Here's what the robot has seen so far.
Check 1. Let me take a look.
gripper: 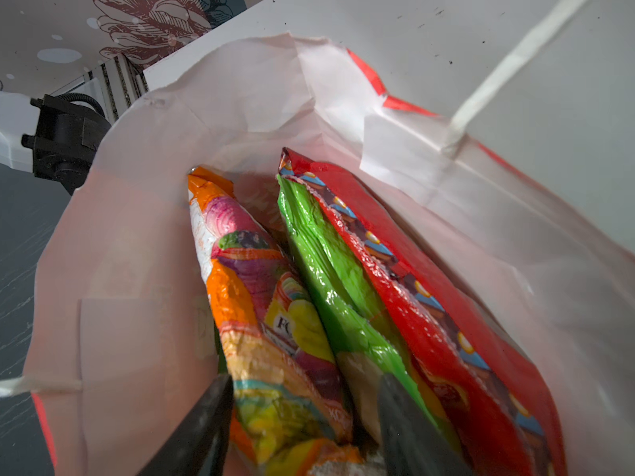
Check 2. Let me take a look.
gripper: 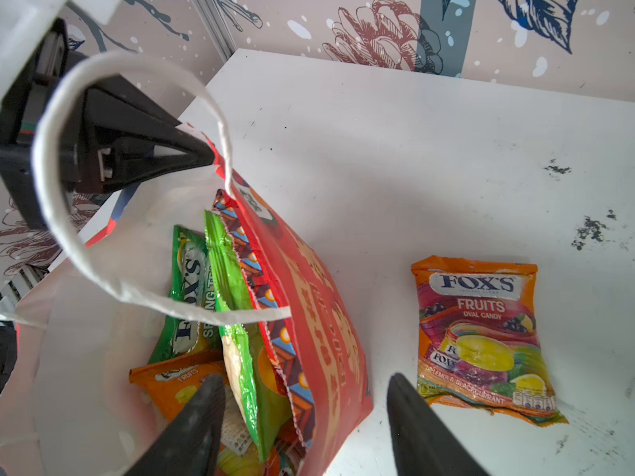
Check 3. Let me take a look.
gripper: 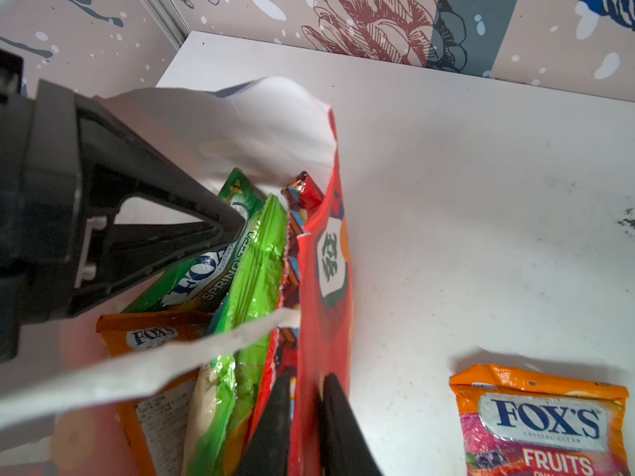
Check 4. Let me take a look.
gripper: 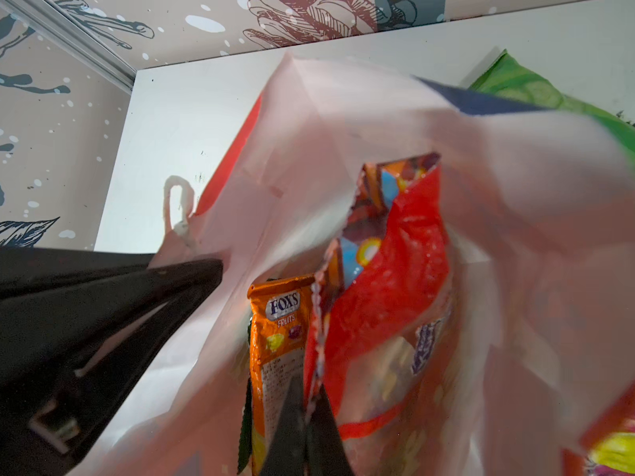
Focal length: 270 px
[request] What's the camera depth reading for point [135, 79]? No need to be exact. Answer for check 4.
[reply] Roughly 59 centimeters
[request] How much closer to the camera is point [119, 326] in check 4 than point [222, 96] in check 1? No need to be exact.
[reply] 4 centimeters
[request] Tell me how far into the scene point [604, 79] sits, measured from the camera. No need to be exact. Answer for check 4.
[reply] Roughly 29 centimeters
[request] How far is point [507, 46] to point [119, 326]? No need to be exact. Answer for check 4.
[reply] Roughly 45 centimeters
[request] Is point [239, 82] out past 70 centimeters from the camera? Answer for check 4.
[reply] Nope
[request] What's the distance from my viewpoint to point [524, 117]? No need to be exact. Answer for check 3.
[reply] Roughly 35 centimeters
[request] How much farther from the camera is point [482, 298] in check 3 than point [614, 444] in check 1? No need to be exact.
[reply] 20 centimeters
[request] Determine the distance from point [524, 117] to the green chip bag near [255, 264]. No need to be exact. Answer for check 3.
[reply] Roughly 39 centimeters
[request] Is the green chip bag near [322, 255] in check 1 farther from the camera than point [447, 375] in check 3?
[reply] Nope
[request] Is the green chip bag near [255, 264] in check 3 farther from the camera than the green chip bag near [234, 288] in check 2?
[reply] Nope
